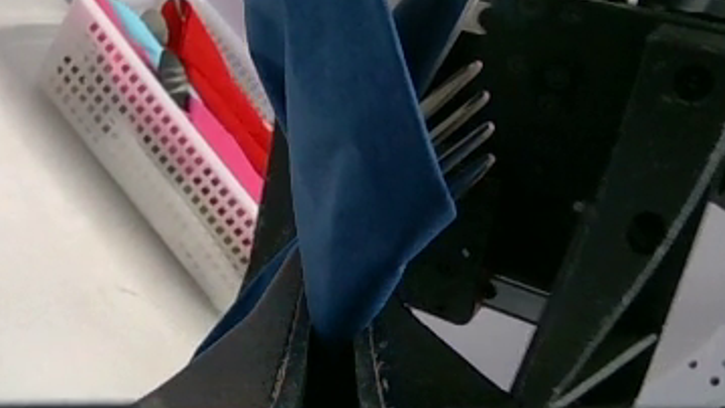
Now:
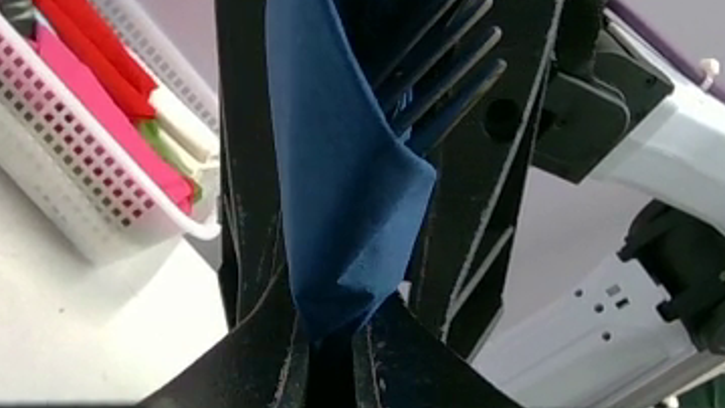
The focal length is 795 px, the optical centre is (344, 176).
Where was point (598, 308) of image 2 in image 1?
[714, 380]
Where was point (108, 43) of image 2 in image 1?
[248, 116]
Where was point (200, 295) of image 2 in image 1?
hidden
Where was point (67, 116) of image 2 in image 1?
[213, 179]
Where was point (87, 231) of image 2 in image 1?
[224, 287]
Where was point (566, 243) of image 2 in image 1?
[688, 327]
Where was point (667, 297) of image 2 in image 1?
out of view
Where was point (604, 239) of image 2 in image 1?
out of view
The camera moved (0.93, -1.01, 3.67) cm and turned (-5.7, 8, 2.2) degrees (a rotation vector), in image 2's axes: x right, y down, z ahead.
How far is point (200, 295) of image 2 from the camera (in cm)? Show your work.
Match in image 1: hidden, so can't triangulate
Estimated depth ≈ 76.6 cm
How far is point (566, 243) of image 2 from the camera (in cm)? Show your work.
Match in image 1: (688, 327)
Lens distortion: small
Corrected for the turn = (688, 327) rotated by (5.7, -8, -2.2) degrees = (563, 231)
Shift in y = 231 − 243 = -12 px
Pixels from centre = 231 − 176 = 55 px
Depth = (focal length × move down − pixels from centre × move ahead) / shift = (795 × (-1.01) − 55 × 3.67) / (-12) = (-802.95 − 201.85) / (-12) = -1004.8 / (-12) = 83.7 cm
